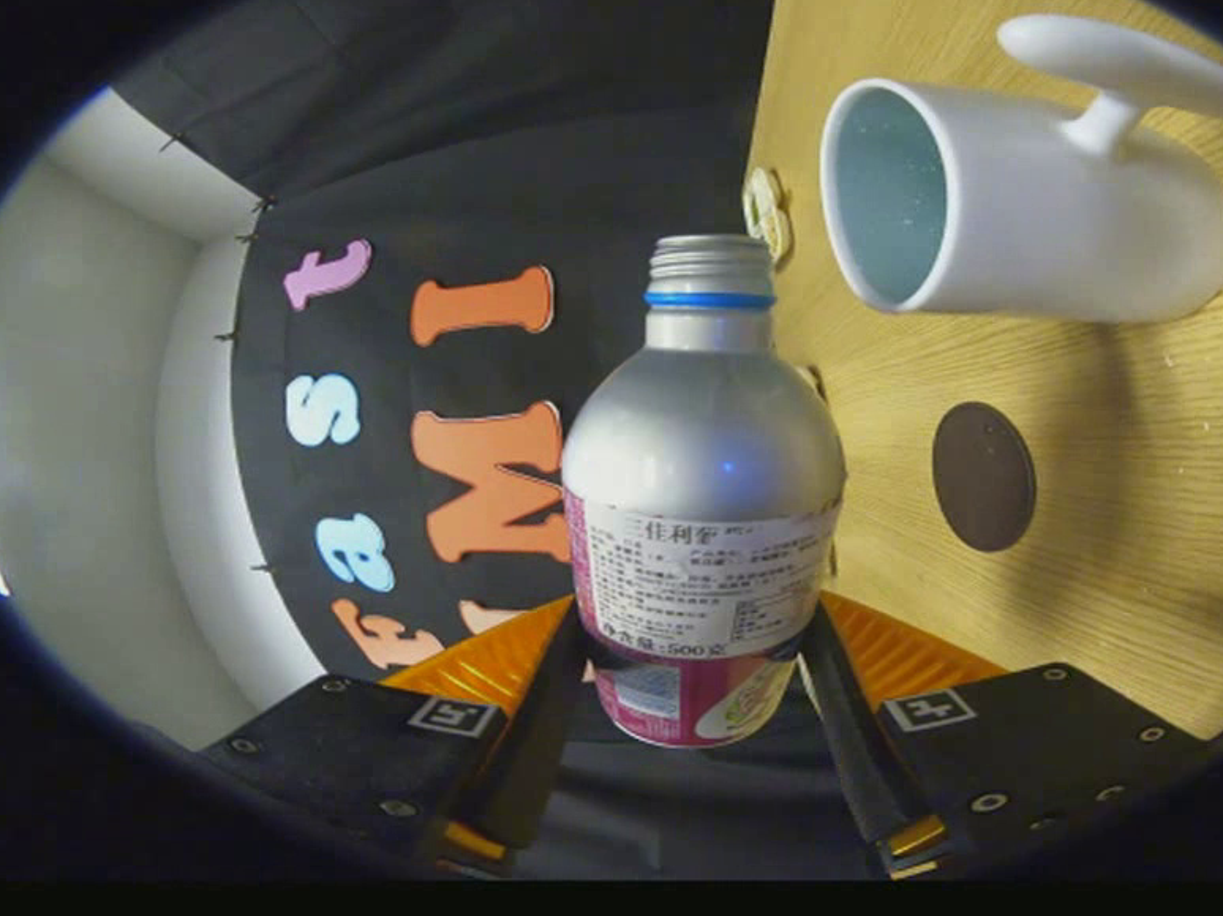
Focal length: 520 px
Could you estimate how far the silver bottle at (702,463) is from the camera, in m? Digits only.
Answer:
0.091
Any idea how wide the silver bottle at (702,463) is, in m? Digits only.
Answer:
0.058
